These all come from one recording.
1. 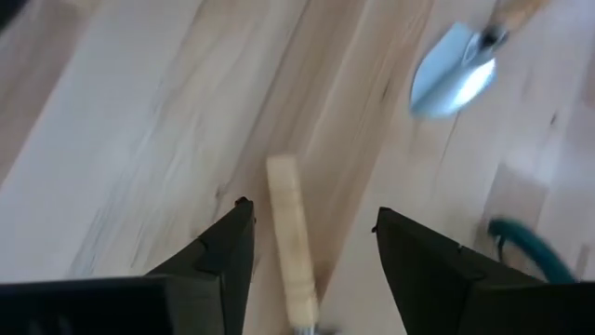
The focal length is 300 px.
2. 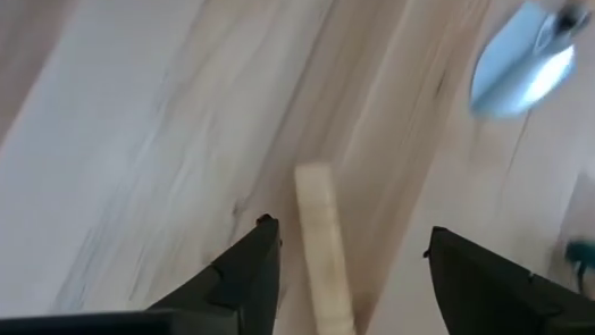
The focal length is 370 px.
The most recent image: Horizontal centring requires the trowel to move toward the left.
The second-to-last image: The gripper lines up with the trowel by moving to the right.
